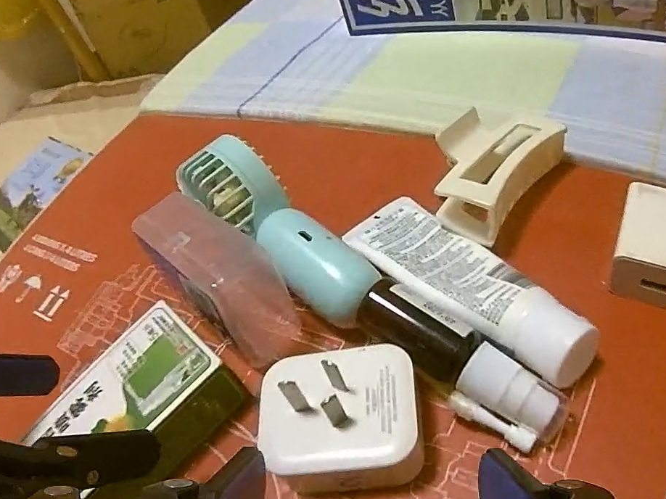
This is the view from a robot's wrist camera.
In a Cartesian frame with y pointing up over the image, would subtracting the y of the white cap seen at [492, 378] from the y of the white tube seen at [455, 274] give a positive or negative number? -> positive
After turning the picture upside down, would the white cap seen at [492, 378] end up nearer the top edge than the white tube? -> yes
